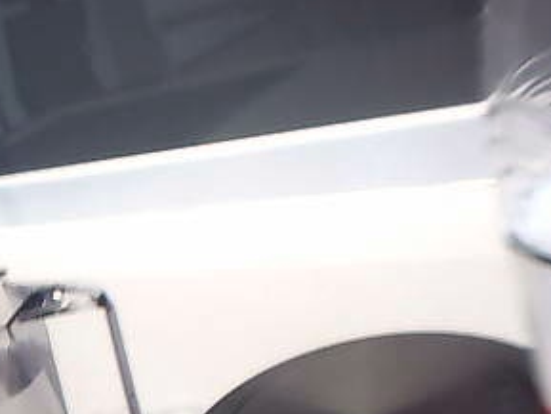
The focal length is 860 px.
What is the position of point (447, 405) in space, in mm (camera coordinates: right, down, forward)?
(71, 83, 377)

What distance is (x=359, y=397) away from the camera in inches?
15.66

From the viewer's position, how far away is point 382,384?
40.5cm

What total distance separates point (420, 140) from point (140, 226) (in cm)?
26.7

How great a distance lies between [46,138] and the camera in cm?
81.6

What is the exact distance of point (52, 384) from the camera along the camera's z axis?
0.319 meters

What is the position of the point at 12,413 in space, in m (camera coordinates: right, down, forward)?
(-0.094, 0.074, 0.301)

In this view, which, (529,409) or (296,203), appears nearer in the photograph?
(529,409)

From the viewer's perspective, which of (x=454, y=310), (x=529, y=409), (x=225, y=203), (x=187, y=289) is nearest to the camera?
(x=529, y=409)

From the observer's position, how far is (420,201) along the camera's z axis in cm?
63.7

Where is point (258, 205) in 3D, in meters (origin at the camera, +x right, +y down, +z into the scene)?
(-0.014, -0.002, 0.713)

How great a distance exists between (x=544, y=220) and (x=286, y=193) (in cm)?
52.1

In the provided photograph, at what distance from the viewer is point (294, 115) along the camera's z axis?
27.03 inches

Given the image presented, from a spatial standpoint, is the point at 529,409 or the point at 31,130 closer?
the point at 529,409

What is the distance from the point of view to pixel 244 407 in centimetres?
41.4

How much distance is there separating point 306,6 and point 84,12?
208 mm

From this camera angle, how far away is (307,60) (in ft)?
2.174

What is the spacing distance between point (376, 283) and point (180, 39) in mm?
294

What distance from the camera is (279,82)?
0.681 meters

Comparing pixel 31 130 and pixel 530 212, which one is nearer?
pixel 530 212

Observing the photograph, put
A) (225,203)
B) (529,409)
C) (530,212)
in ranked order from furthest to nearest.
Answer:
(225,203) → (529,409) → (530,212)

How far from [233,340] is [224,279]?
101 mm

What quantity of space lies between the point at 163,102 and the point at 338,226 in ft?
0.674
